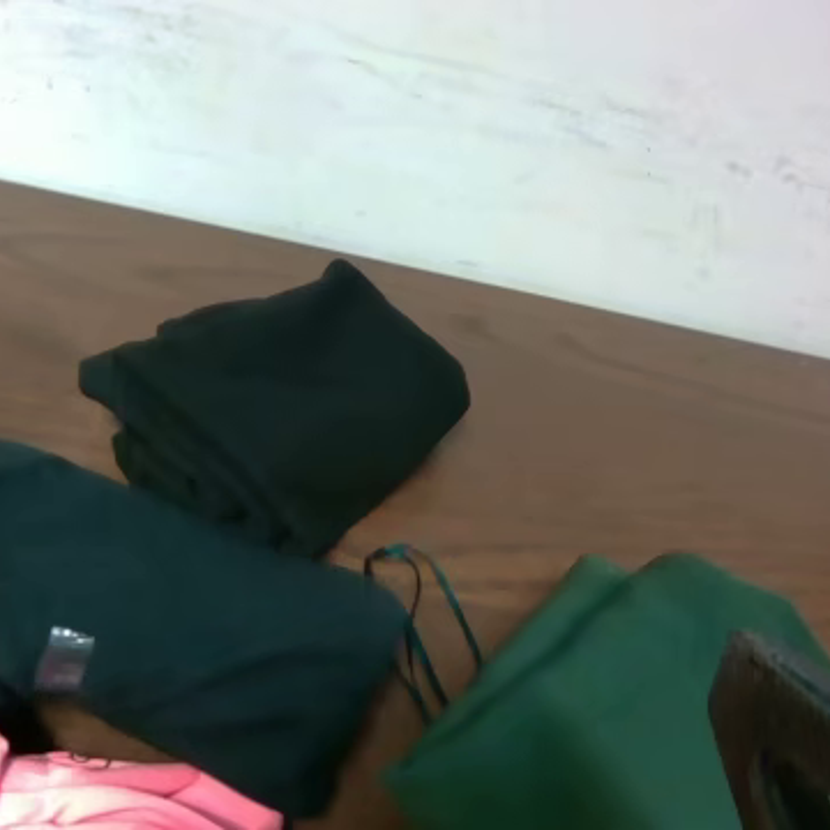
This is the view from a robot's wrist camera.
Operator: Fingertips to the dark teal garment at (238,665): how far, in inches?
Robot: About 6 inches
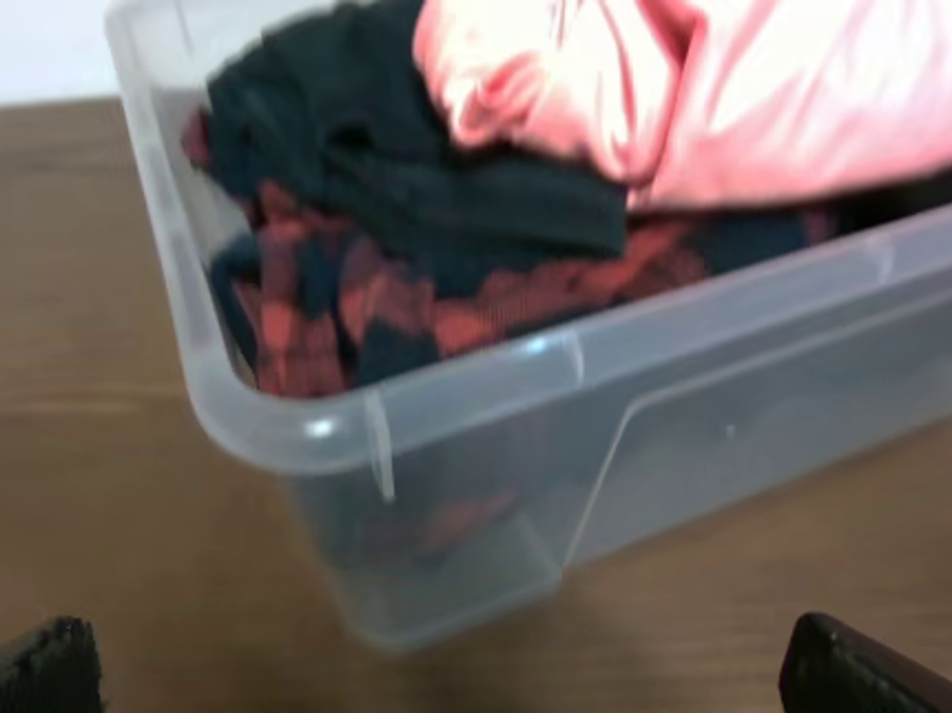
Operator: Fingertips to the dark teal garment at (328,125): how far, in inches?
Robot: About 7 inches
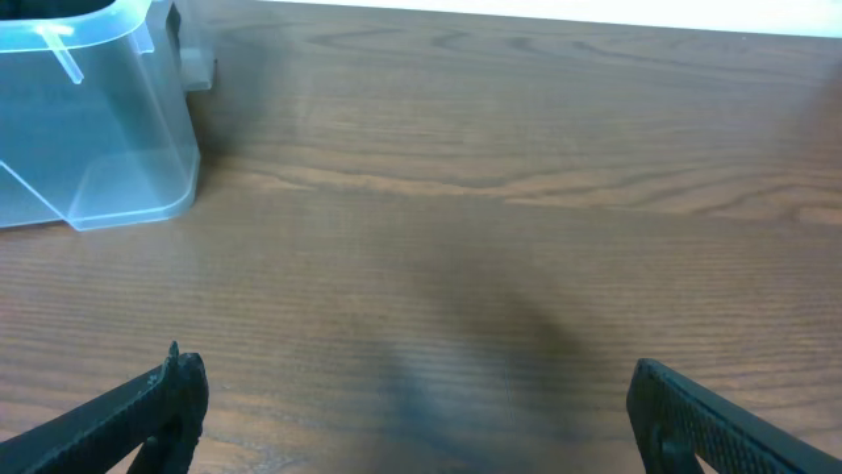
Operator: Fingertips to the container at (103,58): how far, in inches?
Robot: About 9 inches
